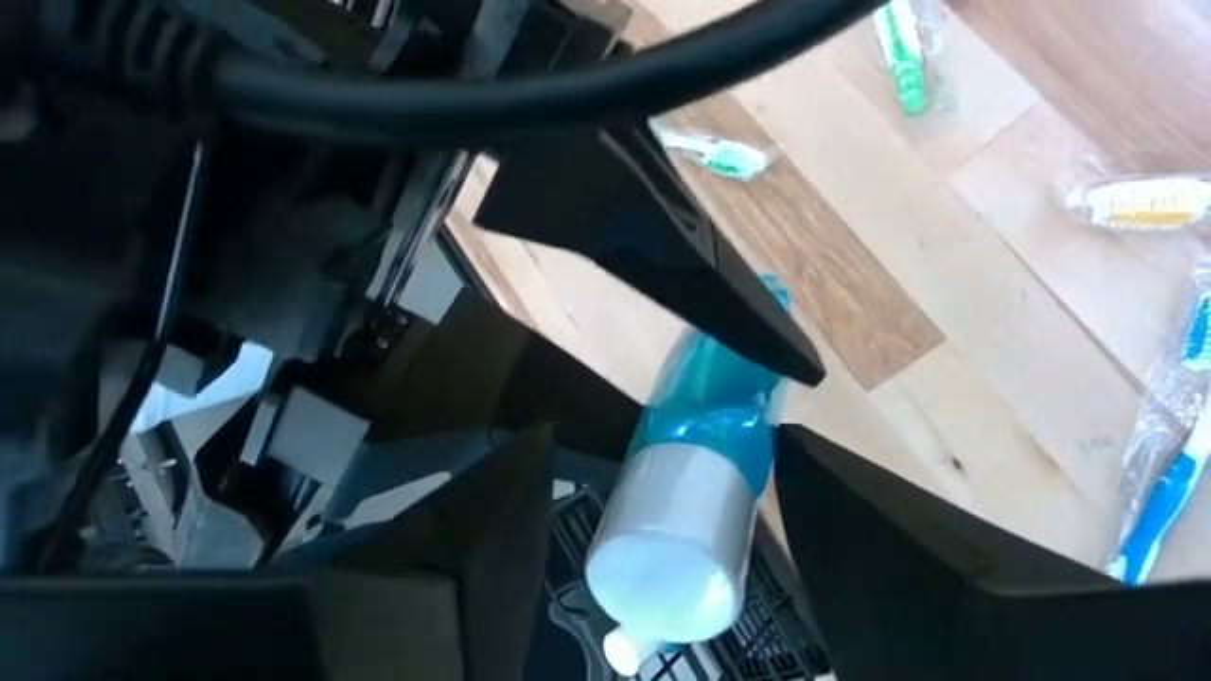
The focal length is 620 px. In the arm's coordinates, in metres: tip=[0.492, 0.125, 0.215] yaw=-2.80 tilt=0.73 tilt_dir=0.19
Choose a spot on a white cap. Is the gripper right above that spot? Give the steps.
White cap: at (666, 566)
Going straight down, the gripper lands at: (665, 447)
Error right in the picture ~ 0.016 m
Error up in the picture ~ -0.007 m
Picture right, in the arm's axes = (cos(yaw), sin(yaw)) = (cos(-2.80), sin(-2.80)) = (-0.942, -0.335)
Picture up, in the arm's axes = (-sin(yaw), cos(yaw)) = (0.335, -0.942)
Move = error right * picture right + error up * picture up = 0.016 * (-0.942, -0.335) + (-0.007) * (0.335, -0.942) = (-0.017, 0.001) m
New position = tip + move = (0.492, 0.125) + (-0.017, 0.001) = (0.475, 0.126) m
Length of the move = sqrt((-0.017)**2 + 0.001**2) = 0.017 m
Lined up (within 0.02 m)? 0.017 < 0.02, so yes
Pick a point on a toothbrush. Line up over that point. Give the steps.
Toothbrush: at (1162, 201)
Going straight down, the gripper lands at: (665, 447)
Error right in the picture ~ 0.060 m
Error up in the picture ~ 0.040 m
Picture right, in the arm's axes = (cos(yaw), sin(yaw)) = (cos(-2.80), sin(-2.80)) = (-0.942, -0.335)
Picture up, in the arm's axes = (-sin(yaw), cos(yaw)) = (0.335, -0.942)
Move = error right * picture right + error up * picture up = 0.060 * (-0.942, -0.335) + 0.040 * (0.335, -0.942) = (-0.043, -0.058) m
New position = tip + move = (0.492, 0.125) + (-0.043, -0.058) = (0.449, 0.067) m
Length of the move = sqrt((-0.043)**2 + (-0.058)**2) = 0.072 m
Lined up already (within 0.02 m)? 0.072 >= 0.02, so no
